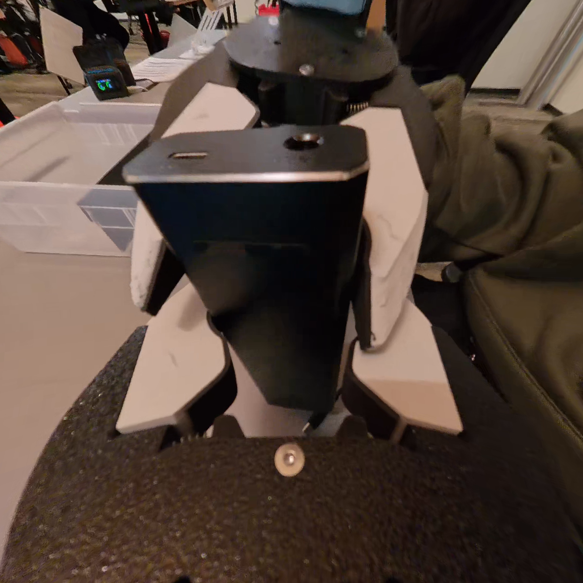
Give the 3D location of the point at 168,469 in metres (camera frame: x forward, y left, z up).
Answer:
(0.047, 0.024, -0.035)

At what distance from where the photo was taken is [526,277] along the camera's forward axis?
8.81 inches

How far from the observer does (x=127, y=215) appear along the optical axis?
24.4 cm

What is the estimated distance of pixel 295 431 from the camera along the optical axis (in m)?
0.191

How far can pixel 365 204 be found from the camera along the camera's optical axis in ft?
0.252

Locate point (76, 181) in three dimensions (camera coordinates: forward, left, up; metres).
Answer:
(0.375, 0.329, 0.168)

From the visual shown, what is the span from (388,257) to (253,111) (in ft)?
0.244

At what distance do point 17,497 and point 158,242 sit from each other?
23.6 centimetres

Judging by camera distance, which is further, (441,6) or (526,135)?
(441,6)

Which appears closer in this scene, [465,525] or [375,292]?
[465,525]

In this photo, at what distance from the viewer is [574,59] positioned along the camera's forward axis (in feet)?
7.662

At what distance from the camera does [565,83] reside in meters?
2.466

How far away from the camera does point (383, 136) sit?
3.52 inches

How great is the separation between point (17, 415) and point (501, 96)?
4.640 metres

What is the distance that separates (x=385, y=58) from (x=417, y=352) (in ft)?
0.395

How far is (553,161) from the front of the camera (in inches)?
7.87

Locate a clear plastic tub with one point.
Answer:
[63,202]

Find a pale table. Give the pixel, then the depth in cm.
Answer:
(56,315), 25.4 cm

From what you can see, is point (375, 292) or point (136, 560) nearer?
point (136, 560)
